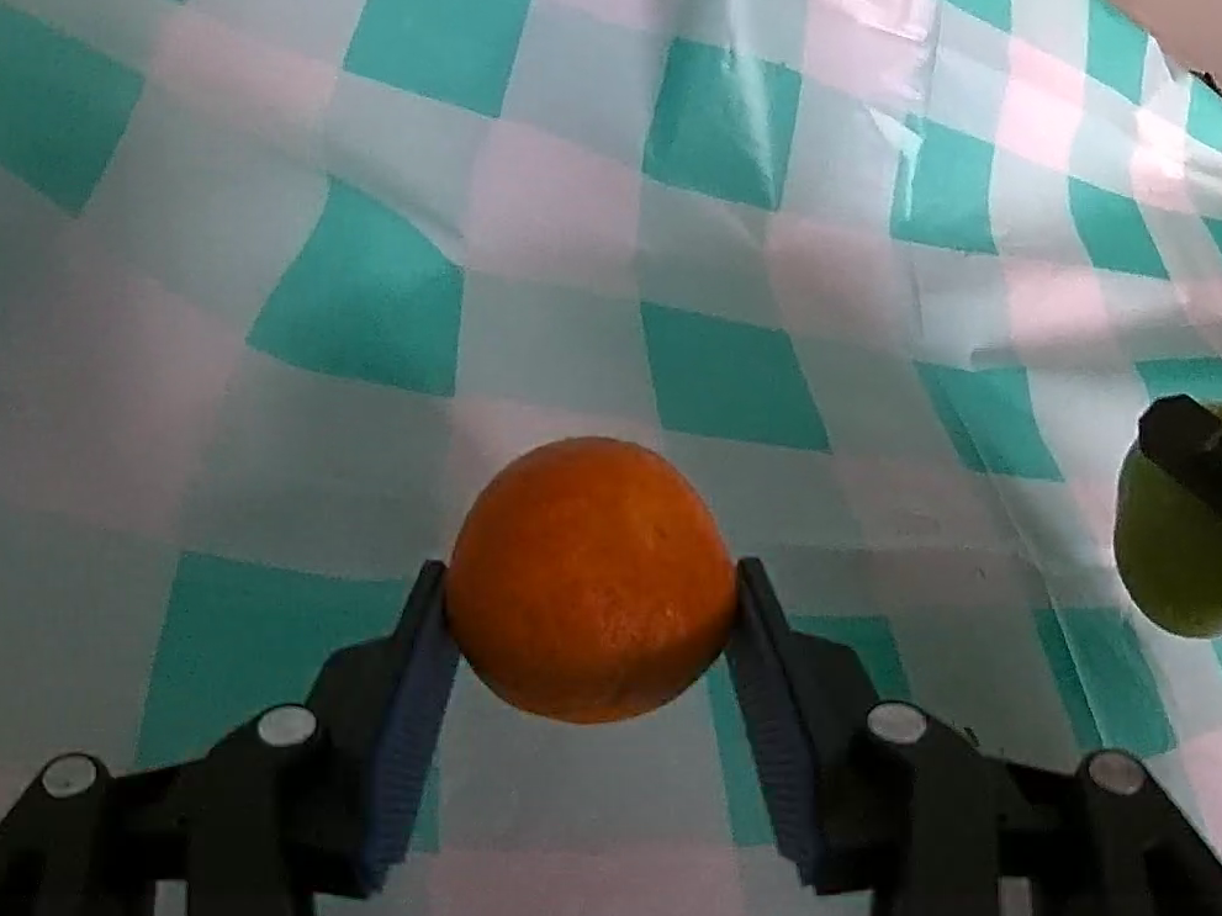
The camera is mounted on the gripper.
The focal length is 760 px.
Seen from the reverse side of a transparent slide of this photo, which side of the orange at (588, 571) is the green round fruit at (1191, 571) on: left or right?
left

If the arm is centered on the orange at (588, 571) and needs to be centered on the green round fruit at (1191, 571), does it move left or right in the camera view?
right

